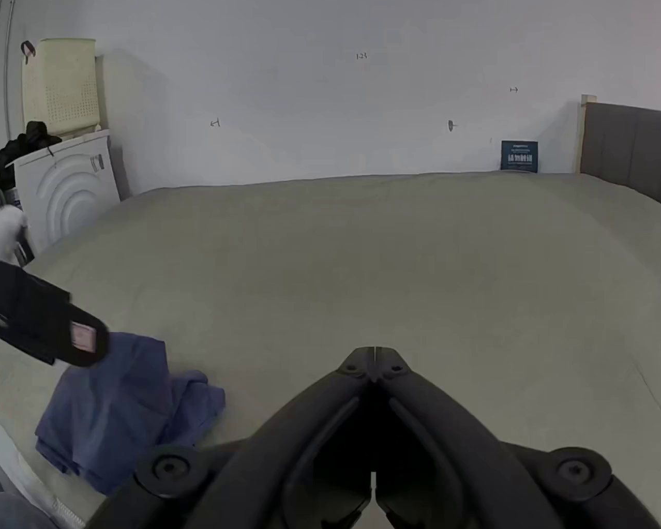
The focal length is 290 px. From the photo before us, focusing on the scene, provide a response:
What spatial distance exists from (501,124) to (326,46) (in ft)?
2.492

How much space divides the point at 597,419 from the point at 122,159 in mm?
1872

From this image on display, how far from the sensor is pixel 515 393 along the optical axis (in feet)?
0.809

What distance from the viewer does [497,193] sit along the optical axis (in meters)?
0.745

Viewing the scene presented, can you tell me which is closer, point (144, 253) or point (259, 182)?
point (144, 253)

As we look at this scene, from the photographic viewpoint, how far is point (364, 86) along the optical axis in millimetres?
950

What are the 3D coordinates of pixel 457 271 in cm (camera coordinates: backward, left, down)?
(-44.6, -20.4, 1.5)

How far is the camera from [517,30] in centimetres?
71.3

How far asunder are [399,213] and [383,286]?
309 millimetres

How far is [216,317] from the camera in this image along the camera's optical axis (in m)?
0.419

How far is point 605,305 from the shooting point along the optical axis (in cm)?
29.6

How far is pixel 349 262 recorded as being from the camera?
0.514 meters

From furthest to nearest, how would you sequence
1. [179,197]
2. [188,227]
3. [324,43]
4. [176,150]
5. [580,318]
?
[176,150]
[179,197]
[324,43]
[188,227]
[580,318]

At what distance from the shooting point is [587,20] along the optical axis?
0.582 meters

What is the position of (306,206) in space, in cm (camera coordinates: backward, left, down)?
(-81.6, 7.0, -16.2)

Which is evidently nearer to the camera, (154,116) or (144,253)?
(144,253)

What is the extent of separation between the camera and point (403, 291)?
424 millimetres

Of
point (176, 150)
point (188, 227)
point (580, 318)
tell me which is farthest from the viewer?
point (176, 150)

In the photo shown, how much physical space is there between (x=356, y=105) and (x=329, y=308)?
2.891 ft

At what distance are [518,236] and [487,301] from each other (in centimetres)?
23.3

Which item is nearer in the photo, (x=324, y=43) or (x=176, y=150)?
(x=324, y=43)

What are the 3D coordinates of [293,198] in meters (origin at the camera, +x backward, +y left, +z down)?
(-0.894, 0.118, -0.202)

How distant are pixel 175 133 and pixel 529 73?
1557 millimetres
